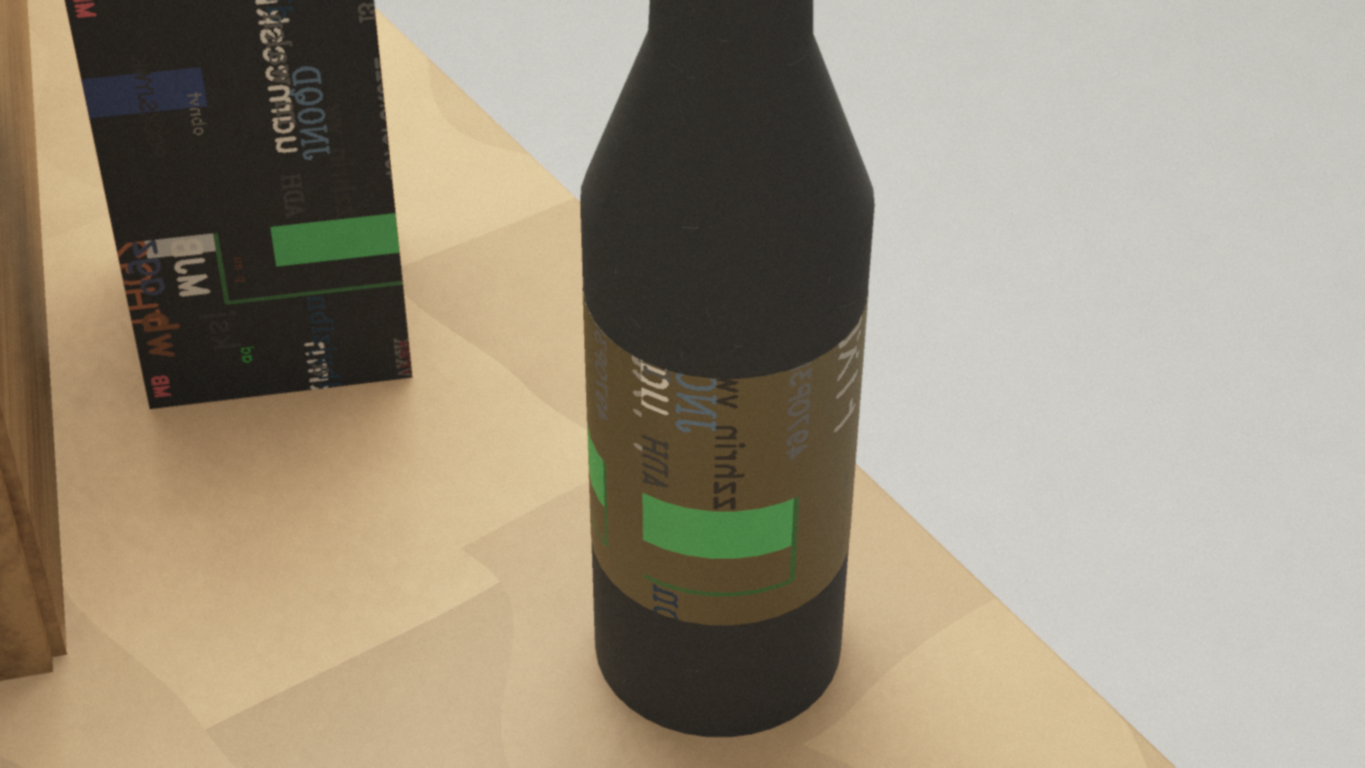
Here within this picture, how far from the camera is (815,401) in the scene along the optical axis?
49.1 cm

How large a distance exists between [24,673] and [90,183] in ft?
0.623

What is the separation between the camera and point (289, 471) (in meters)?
0.620

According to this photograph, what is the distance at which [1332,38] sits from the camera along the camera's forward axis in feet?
6.290

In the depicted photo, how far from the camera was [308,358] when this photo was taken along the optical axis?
24.94 inches

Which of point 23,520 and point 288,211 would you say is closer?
point 23,520

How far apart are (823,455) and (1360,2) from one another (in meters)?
1.577

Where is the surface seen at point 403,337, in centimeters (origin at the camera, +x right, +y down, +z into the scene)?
(-7.4, -1.2, 63.5)

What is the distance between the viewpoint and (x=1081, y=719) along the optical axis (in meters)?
0.561

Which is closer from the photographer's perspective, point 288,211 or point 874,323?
point 288,211

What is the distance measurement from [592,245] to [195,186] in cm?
15.3

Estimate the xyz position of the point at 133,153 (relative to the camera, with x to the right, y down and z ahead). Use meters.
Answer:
(-0.134, -0.056, 0.579)

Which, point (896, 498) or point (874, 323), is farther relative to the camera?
point (874, 323)

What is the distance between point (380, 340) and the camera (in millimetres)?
634

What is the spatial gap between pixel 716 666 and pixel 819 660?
1.14 inches

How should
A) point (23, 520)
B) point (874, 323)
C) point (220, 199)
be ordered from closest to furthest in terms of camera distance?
point (23, 520) → point (220, 199) → point (874, 323)

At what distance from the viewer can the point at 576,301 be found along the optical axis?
2.196 feet

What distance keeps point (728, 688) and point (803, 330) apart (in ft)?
0.352

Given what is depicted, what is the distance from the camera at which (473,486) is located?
0.616 metres

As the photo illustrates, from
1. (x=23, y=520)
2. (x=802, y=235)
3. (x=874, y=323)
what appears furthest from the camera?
(x=874, y=323)

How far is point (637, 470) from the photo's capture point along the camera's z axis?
1.657 feet

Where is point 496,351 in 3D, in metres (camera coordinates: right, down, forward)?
(-0.051, -0.009, 0.654)

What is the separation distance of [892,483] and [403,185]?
2.888 feet
